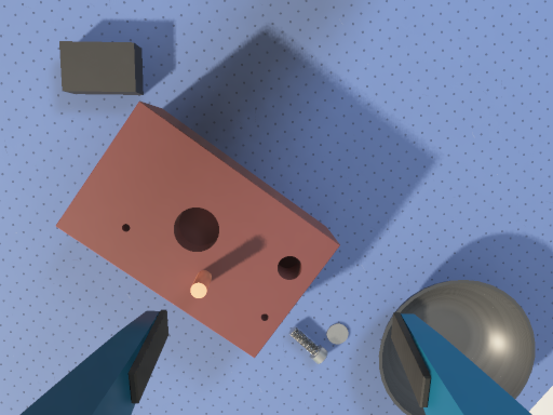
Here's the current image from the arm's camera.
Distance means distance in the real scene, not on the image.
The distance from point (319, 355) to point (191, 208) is 18.5 cm.
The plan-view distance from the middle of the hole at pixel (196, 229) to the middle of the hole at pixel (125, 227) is 5.3 cm.
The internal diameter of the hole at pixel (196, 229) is 3.4 cm.
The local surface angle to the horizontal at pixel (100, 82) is 0°.
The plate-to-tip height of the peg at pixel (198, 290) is 3.1 cm.
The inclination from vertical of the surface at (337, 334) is 90°.
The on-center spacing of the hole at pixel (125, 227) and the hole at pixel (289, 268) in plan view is 12.7 cm.
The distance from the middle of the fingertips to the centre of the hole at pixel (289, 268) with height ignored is 3.3 cm.
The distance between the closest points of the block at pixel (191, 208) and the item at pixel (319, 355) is 3.1 cm.
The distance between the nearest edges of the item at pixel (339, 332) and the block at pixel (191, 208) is 6.1 cm.
